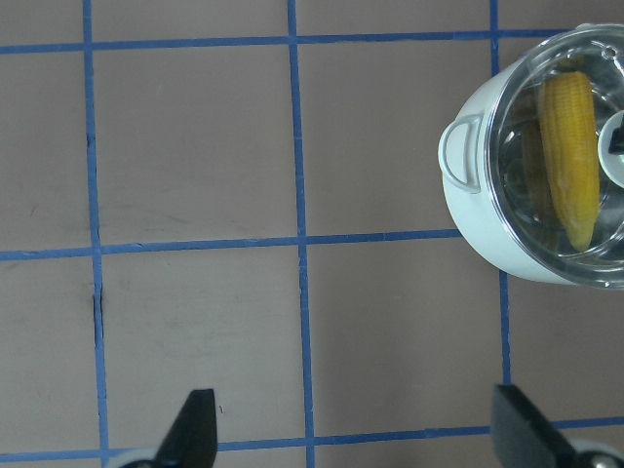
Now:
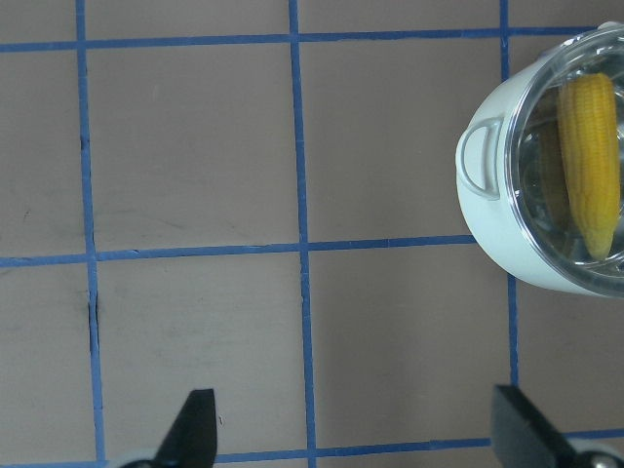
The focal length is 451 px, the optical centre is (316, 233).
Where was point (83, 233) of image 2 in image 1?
[88, 227]
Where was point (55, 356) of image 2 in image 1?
[60, 347]
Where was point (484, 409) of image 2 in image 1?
[477, 397]
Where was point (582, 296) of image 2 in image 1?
[571, 288]
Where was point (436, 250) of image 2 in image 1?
[429, 243]
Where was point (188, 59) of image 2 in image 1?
[191, 61]
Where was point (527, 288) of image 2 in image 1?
[518, 280]
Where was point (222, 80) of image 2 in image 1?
[223, 80]
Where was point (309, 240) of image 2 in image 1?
[307, 234]
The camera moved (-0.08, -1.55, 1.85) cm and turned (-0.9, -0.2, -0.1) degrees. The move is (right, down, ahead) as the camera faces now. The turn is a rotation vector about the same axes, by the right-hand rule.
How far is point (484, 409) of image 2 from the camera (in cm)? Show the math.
Match in image 1: (477, 397)
Lens distortion: small
With the camera's turn undone = (477, 397) rotated by (0.9, 0.2, 0.1) degrees = (478, 390)
Parallax in y = 390 - 409 = -19 px
Pixels from centre = 390 - 233 = 157 px
Depth = (focal length × move down - pixels from centre × move ahead) / parallax = (451 × (-1.55) - 157 × 1.85) / (-19) = (-699.05 - 290.45) / (-19) = -989.5 / (-19) = 52.1 cm
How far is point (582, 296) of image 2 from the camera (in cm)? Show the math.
Match in image 1: (571, 288)
Lens distortion: small
With the camera's turn undone = (571, 288) rotated by (0.9, 0.2, 0.1) degrees = (573, 281)
Parallax in y = 281 - 296 = -15 px
Pixels from centre = 281 - 233 = 48 px
Depth = (focal length × move down - pixels from centre × move ahead) / parallax = (451 × (-1.55) - 48 × 1.85) / (-15) = (-699.05 - 88.8) / (-15) = -787.85 / (-15) = 52.5 cm
